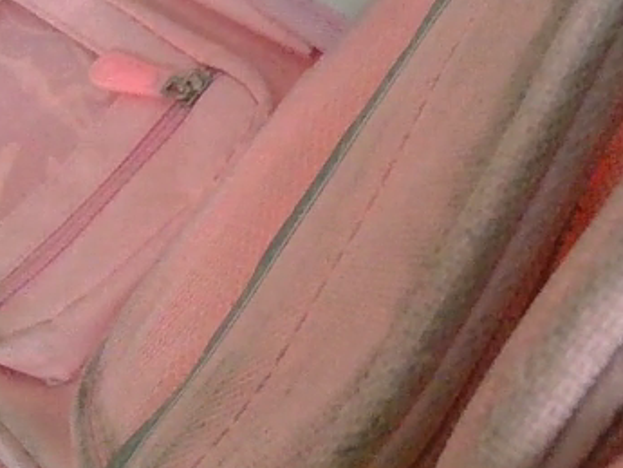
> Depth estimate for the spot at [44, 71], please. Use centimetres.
28.4 centimetres
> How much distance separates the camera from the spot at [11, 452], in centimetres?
20.0 centimetres
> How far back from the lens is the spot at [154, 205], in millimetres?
244 millimetres
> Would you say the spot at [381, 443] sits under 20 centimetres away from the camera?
yes
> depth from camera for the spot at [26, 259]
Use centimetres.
24.8 centimetres
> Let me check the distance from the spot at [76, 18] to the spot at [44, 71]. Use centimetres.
2.3 centimetres
